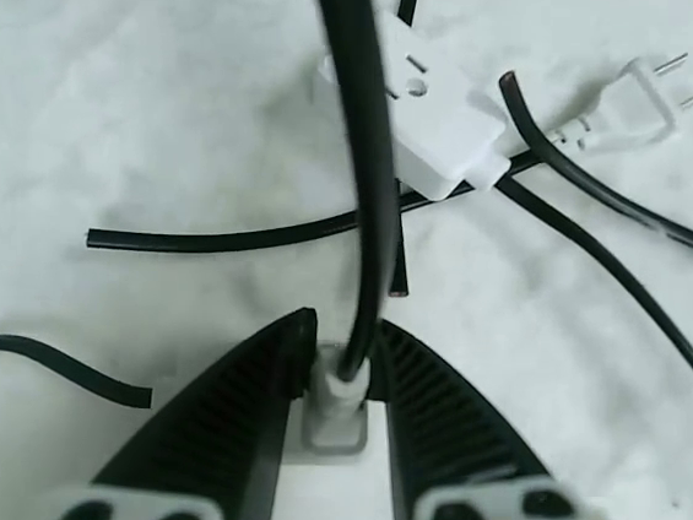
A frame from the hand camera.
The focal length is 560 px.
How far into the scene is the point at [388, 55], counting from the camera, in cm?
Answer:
15.2 centimetres
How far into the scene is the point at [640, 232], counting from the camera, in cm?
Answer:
16.1 centimetres
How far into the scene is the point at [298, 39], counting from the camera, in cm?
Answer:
17.8 centimetres
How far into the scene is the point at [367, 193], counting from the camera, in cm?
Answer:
7.0 centimetres
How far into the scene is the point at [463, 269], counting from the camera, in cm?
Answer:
16.1 centimetres
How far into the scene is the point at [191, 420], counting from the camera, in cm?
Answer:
9.7 centimetres
